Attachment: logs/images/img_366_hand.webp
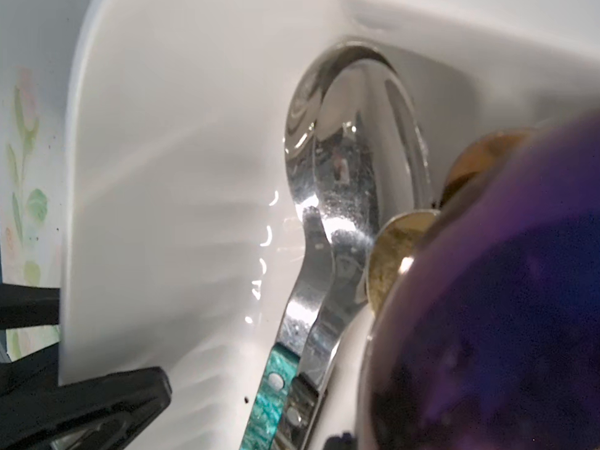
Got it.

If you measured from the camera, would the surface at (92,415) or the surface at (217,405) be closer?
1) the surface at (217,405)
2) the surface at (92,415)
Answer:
2)
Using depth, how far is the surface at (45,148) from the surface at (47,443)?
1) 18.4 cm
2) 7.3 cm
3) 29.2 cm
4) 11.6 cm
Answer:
3)
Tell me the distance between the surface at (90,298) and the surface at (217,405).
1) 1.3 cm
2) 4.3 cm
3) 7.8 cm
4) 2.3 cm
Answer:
3)
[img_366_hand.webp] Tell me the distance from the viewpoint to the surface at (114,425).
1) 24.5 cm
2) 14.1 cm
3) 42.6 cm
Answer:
2)
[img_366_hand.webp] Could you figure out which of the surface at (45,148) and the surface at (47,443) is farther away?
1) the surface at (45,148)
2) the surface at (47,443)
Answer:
1)
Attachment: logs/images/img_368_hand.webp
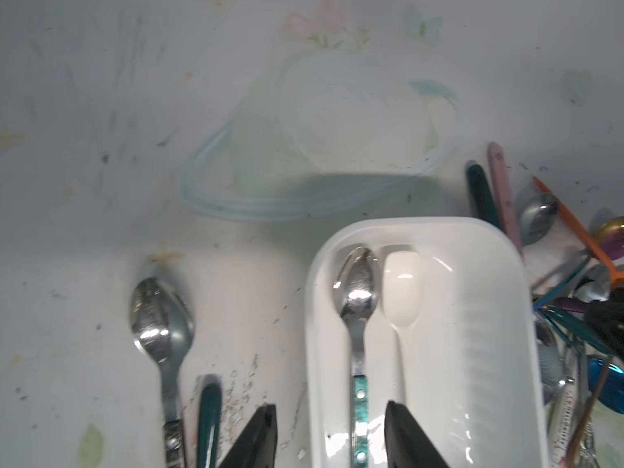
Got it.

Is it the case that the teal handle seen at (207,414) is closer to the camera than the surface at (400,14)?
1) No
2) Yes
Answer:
2)
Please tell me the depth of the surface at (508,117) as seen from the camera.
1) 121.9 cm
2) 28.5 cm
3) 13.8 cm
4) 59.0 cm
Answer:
2)
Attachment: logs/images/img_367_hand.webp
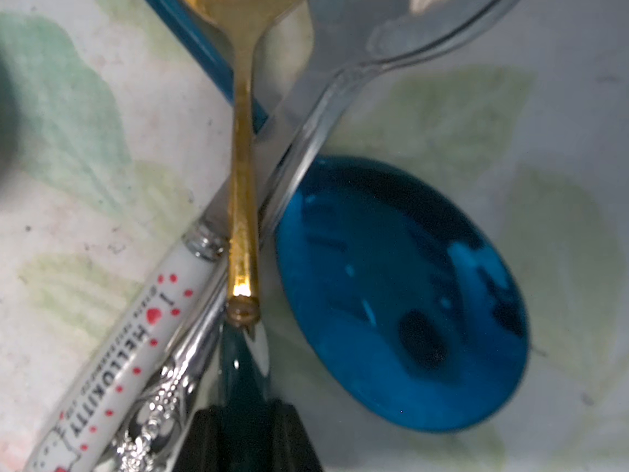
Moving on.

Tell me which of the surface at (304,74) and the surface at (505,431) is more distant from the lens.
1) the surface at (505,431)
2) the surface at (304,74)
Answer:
1)
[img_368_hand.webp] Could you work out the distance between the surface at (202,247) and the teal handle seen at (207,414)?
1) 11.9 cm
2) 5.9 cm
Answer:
1)
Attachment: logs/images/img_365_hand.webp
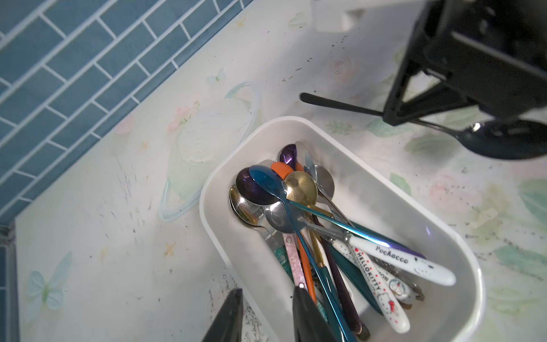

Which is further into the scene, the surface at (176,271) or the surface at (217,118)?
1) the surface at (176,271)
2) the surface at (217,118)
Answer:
2)
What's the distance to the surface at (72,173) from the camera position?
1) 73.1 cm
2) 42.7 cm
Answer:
2)
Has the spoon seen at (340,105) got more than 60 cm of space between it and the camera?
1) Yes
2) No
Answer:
2)
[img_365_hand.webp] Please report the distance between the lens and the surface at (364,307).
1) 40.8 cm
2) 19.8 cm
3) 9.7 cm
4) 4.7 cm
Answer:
2)
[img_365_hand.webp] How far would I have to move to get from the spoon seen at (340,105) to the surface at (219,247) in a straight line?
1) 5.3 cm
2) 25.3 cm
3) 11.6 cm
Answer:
2)
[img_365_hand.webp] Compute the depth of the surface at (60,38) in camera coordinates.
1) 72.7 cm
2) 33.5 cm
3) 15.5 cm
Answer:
2)
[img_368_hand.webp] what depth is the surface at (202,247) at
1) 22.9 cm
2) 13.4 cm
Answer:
1)
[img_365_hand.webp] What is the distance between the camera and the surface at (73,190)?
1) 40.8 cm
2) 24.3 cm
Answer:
1)
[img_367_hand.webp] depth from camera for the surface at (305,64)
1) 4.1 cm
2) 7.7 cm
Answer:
2)
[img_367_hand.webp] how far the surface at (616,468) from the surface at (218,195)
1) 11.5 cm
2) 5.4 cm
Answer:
1)
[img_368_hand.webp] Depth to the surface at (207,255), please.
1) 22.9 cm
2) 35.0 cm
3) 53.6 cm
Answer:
1)
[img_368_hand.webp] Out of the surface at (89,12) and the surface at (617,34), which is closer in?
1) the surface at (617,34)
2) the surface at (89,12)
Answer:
2)
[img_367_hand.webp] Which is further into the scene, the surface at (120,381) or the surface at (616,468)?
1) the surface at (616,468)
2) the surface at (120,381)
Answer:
1)
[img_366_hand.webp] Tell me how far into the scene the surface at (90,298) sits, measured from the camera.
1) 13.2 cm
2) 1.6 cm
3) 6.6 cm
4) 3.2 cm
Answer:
1)
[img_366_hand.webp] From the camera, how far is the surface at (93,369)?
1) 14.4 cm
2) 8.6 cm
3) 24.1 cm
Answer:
1)
